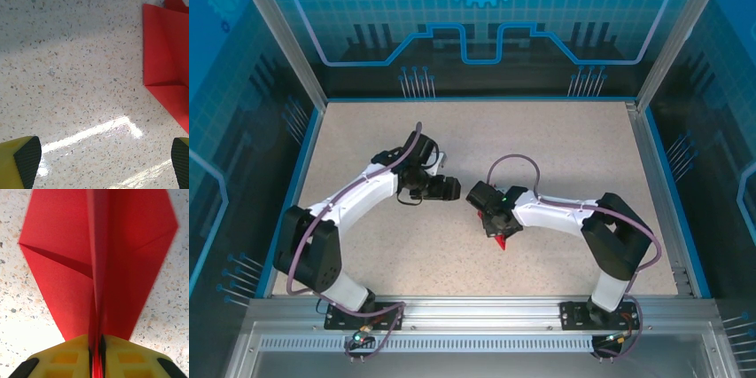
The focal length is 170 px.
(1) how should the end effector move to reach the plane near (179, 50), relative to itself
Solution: Estimate: 8.6 cm to the right, 1.2 cm up and 13.3 cm forward.
